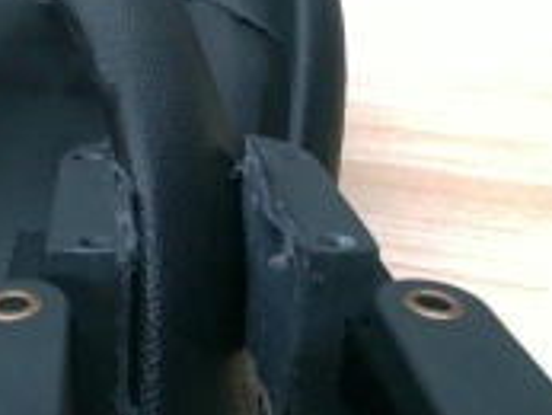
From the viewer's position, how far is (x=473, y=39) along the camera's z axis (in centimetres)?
25.3

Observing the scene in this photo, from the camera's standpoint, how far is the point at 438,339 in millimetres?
69

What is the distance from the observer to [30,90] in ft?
0.491

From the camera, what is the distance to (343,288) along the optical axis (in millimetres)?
75

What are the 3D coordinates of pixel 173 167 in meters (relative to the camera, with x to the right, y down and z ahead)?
(-0.013, -0.005, 0.087)

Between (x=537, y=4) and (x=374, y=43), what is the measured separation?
58 mm

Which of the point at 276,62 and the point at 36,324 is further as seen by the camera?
the point at 276,62

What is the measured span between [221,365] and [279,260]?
1.6 cm

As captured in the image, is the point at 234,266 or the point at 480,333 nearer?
the point at 480,333

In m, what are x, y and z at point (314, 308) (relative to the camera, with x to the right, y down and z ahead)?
(0.004, 0.010, 0.075)

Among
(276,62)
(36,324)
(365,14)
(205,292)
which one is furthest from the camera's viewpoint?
(365,14)

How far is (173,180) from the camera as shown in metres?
0.086

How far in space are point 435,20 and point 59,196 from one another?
202 millimetres

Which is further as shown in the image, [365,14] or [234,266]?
[365,14]

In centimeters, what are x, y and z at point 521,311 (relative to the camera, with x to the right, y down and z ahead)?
(6.5, 2.8, 21.1)

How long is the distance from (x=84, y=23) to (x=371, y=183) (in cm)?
14.8

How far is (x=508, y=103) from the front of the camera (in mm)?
241

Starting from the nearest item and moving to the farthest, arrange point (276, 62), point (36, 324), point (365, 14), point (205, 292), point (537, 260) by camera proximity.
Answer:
point (36, 324)
point (205, 292)
point (276, 62)
point (537, 260)
point (365, 14)

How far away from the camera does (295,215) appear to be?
0.080 m

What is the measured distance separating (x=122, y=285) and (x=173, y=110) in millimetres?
25

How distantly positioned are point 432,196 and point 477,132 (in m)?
0.028

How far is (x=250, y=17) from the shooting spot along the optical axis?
0.151 m

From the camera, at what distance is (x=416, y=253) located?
21.7 cm
